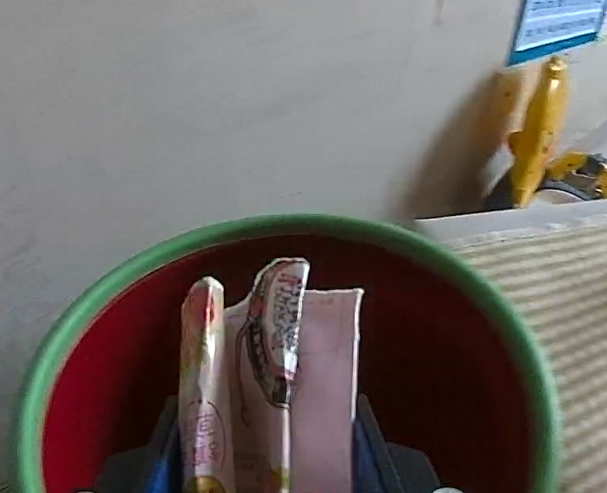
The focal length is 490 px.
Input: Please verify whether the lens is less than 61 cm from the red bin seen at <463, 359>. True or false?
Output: true
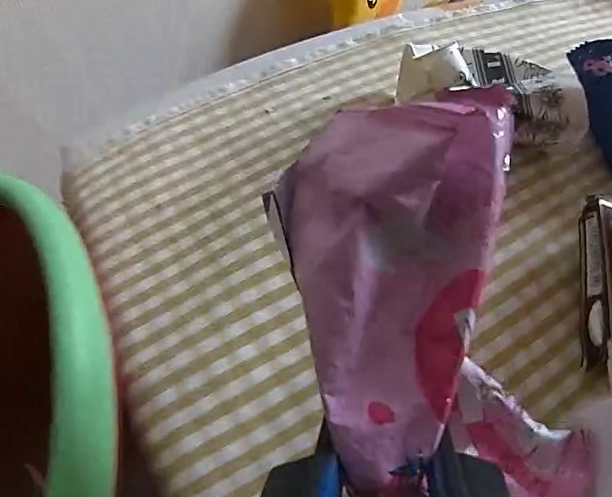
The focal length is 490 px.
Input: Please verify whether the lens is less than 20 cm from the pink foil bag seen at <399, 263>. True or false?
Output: true
